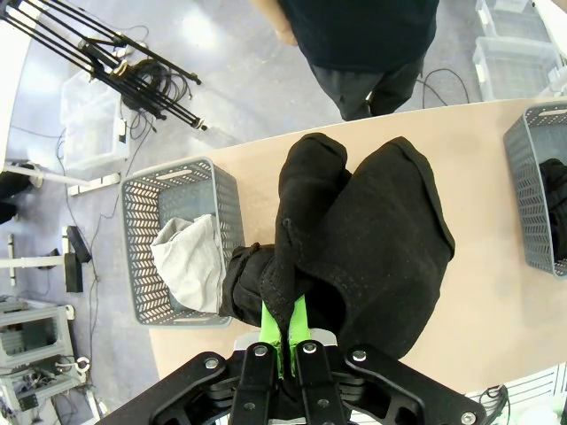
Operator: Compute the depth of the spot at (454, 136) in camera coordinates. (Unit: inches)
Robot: 22.0
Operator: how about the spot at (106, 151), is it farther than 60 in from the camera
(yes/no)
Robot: yes
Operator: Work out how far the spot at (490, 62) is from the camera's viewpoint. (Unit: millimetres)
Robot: 1277
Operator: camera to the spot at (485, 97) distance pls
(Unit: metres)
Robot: 1.293
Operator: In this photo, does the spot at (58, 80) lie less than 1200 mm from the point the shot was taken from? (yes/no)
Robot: no
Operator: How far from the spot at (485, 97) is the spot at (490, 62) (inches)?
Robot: 8.7
